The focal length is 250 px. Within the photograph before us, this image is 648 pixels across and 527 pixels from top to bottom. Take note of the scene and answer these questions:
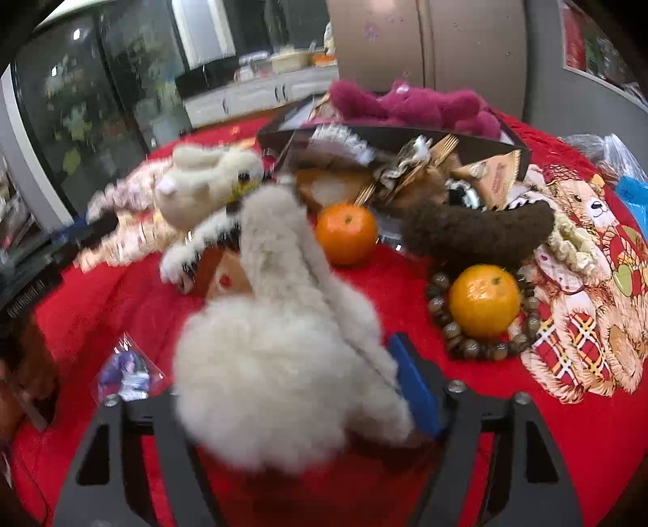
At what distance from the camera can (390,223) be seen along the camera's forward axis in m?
0.167

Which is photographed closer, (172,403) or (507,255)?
(172,403)

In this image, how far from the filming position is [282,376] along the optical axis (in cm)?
6.8

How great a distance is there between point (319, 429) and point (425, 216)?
0.334 ft

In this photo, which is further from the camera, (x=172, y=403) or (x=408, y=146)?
(x=408, y=146)

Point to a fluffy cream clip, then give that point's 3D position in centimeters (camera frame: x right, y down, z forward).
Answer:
(283, 356), at (-1.0, 2.5, 7.1)

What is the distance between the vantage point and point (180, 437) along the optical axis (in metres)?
0.051

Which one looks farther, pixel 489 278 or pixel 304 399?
pixel 489 278

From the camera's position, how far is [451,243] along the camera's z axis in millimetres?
108

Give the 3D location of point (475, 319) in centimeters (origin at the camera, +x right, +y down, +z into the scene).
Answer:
(7.3, 2.2, 9.7)

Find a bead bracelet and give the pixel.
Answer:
[470,348]

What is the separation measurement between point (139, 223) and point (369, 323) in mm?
292

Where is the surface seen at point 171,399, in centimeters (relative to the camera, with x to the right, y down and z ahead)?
(-5.0, 4.4, 6.7)

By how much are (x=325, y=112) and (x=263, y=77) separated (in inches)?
58.69

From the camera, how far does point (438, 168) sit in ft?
0.563

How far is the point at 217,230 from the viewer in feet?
0.539

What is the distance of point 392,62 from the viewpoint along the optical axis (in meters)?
0.750

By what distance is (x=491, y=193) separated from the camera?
139 millimetres

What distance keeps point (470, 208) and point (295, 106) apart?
13.06 inches
